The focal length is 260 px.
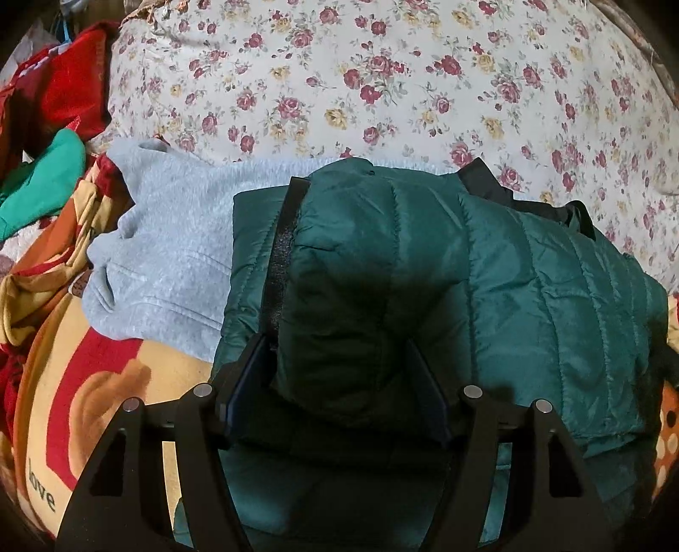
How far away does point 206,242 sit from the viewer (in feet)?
0.611

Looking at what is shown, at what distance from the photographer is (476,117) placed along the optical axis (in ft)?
0.709

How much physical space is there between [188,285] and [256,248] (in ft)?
0.200

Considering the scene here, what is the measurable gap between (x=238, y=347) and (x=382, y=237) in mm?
88

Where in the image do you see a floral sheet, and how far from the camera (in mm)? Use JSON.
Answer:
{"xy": [382, 85], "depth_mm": 224}

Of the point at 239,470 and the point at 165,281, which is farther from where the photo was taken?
the point at 165,281

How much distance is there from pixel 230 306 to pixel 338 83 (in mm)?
262

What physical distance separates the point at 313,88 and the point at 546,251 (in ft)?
0.920

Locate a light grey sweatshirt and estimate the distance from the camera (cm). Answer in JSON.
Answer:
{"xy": [169, 263], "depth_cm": 16.5}

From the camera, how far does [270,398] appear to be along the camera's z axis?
0.113m

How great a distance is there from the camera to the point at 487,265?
124 mm

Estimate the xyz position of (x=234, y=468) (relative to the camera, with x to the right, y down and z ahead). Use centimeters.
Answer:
(-4.9, 9.1, 9.4)

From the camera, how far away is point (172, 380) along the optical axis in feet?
0.452

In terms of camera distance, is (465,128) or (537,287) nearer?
(537,287)

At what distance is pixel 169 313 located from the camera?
0.146m

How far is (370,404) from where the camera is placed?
0.102 meters

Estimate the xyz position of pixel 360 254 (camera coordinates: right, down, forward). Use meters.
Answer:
(0.010, -0.010, 0.112)

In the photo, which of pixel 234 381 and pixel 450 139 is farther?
pixel 450 139

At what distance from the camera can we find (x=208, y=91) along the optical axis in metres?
0.259

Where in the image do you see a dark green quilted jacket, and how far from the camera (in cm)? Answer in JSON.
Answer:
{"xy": [530, 306], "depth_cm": 11.4}
